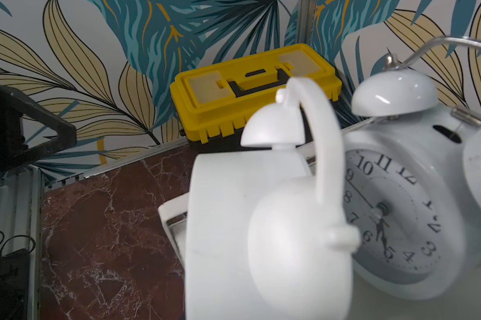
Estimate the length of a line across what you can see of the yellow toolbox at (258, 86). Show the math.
Physical size ≈ 34.4 cm
Edges: (178, 112), (329, 64)
Apparent size = √((329 − 178)² + (112 − 64)²) = 158 px
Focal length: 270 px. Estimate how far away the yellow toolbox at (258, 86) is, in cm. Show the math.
Depth = focal length × physical size / apparent size = 270 × 34.4 / 158 = 58.8 cm
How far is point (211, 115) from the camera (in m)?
0.525
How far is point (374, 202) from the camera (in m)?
0.141
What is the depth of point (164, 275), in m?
0.505
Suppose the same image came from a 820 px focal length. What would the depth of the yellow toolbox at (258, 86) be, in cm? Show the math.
Depth = focal length × physical size / apparent size = 820 × 34.4 / 158 = 178.5 cm
